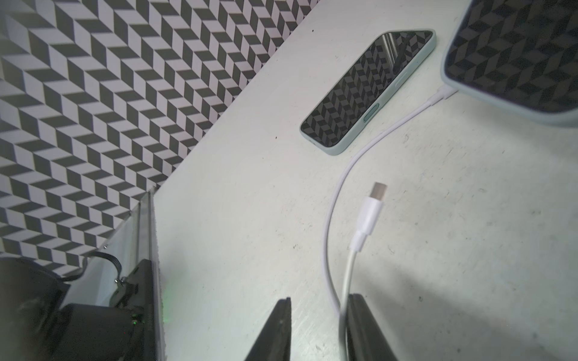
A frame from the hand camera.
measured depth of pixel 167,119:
42 cm
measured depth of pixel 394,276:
13 cm
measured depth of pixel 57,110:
33 cm
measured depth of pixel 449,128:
15 cm
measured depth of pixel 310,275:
16 cm
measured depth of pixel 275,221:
21 cm
